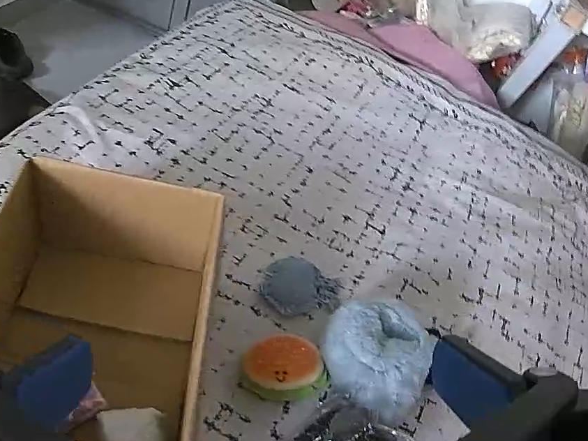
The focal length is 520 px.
Query: Using screen coordinates where y increases downward, is the dy needed to move a cursor from the fluffy light-blue plush located at x=375, y=358 to the small grey-blue plush located at x=295, y=285 positive or negative?
Result: negative
Query: To hold on to the patterned bed cover located at x=411, y=169 for as long as possible while panning, which way should the camera go, left or right?
Result: right
Query: Which side of the orange-and-green burger plush located at x=284, y=368, left or right from the camera's view, is farther from the fluffy light-blue plush located at x=375, y=358 for a hand to reach in?
Result: left
